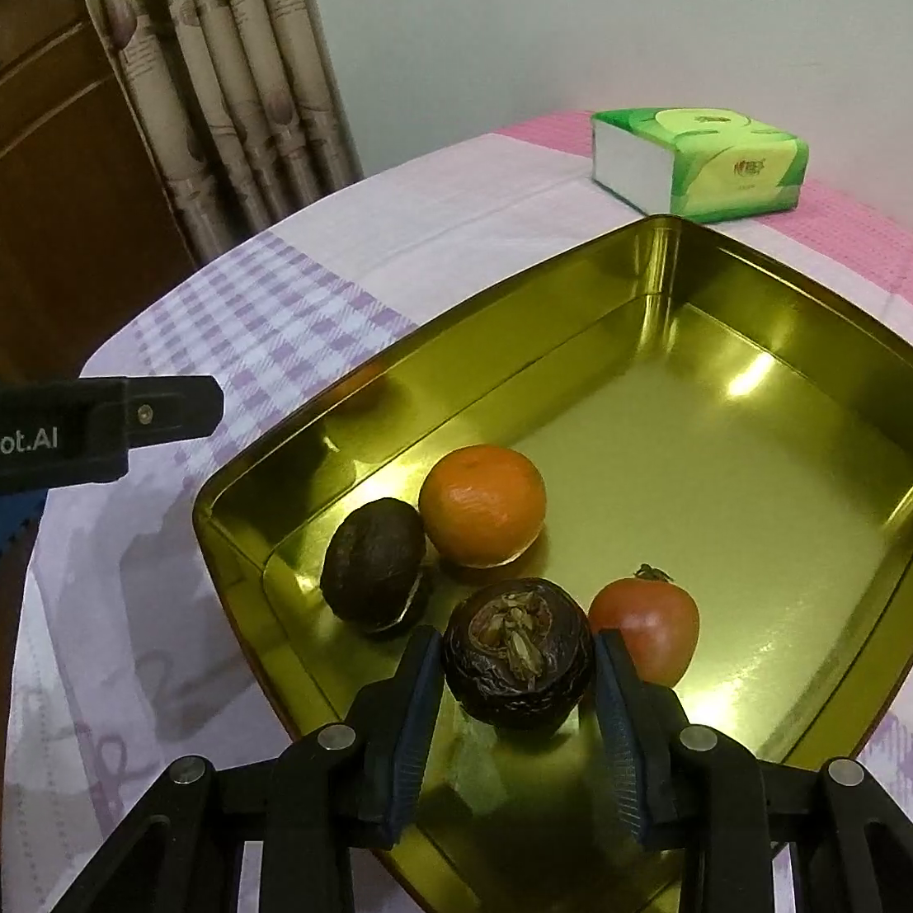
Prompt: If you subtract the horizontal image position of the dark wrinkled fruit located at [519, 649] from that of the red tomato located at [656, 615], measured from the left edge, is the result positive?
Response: Yes.

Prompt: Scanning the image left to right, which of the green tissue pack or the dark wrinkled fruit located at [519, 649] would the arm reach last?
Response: The green tissue pack.

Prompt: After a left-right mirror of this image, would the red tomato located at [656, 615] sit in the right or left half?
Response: Left.

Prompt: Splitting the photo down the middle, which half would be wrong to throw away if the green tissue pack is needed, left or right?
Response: Right.

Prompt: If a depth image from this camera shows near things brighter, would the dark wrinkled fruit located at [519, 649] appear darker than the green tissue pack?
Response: No.

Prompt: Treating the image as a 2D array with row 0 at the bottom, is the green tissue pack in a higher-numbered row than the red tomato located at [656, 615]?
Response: Yes.

